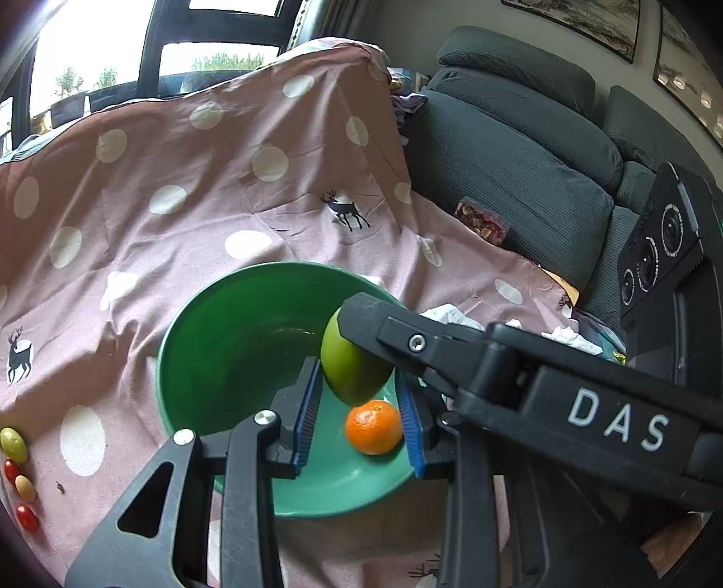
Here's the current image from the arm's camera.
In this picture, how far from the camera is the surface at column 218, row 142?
Depth: 40 cm.
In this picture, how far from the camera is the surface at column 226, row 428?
Depth: 19 cm.
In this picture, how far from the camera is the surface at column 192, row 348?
Depth: 19 cm.
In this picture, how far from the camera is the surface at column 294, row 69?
Depth: 43 cm.
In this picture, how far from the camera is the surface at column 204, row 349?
Depth: 20 cm.
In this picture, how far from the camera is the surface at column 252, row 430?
Depth: 7 cm.
